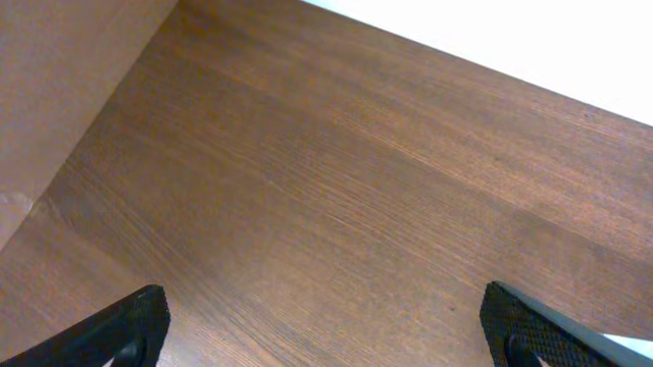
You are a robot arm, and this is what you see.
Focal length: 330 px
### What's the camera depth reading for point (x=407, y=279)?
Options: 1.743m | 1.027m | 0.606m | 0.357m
0.357m

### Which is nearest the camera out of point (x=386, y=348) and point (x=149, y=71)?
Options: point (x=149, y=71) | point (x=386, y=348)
point (x=386, y=348)

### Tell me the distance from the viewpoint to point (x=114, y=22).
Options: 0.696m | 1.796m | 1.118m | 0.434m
0.434m

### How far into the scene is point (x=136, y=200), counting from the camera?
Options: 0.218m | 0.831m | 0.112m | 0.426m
0.426m

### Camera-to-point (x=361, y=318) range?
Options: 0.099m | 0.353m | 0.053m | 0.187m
0.353m

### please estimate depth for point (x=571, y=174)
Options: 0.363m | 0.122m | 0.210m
0.363m

